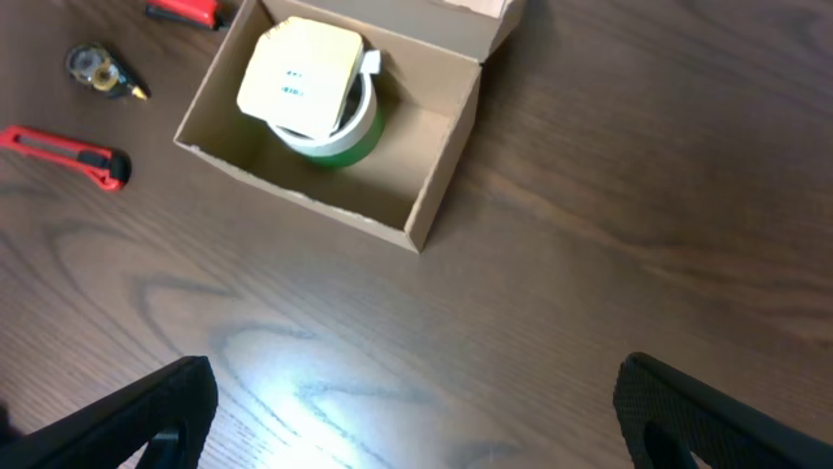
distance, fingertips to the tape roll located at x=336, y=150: 10.6 inches
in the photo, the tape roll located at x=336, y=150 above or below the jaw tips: above
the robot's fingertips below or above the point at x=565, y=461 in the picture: above
